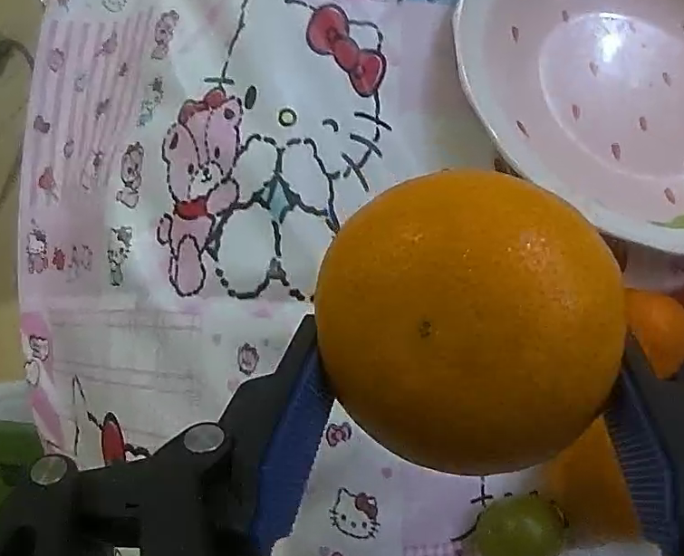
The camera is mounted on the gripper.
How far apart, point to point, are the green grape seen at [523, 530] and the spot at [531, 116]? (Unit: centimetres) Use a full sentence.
The segment joining the green grape seen at [523, 530] and the spot at [531, 116] has a length of 17.6 cm.
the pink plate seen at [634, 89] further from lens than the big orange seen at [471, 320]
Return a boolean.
True
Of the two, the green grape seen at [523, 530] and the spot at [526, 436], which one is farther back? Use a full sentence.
From the camera's viewpoint, the farther of the green grape seen at [523, 530] and the spot at [526, 436] is the green grape seen at [523, 530].
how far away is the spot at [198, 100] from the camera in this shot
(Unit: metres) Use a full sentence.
Along the camera's viewing axis, the spot at [198, 100] is 0.224 m out.
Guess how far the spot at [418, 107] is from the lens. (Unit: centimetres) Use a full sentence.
From where the picture was taken, the spot at [418, 107] is about 23.2 cm away.
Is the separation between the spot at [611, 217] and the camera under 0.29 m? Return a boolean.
True
